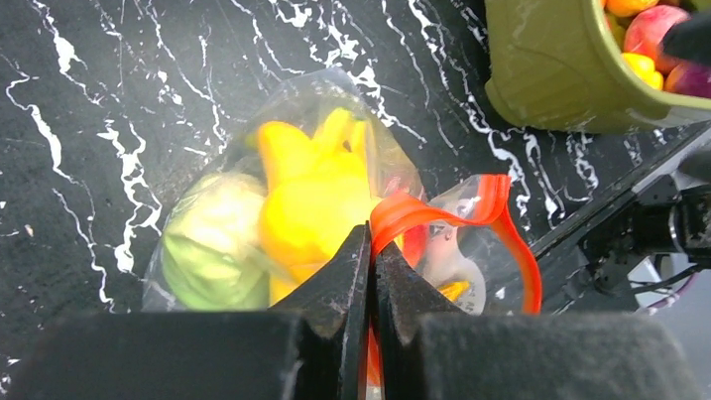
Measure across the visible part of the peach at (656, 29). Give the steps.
Real span ≈ 5.5 cm
Edges: (650, 58), (661, 5)
Span in pixels = √((661 − 650)² + (58 − 5)²) = 54 px
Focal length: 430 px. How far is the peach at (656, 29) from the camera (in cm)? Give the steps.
Depth = focal length × real span ÷ span in pixels = 430 × 5.5 ÷ 54 = 43.8 cm
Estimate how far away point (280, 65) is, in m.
0.39
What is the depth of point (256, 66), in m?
0.38
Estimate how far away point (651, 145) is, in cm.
58.4
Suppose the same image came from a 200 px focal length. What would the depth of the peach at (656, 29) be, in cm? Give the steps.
Depth = focal length × real span ÷ span in pixels = 200 × 5.5 ÷ 54 = 20.4 cm
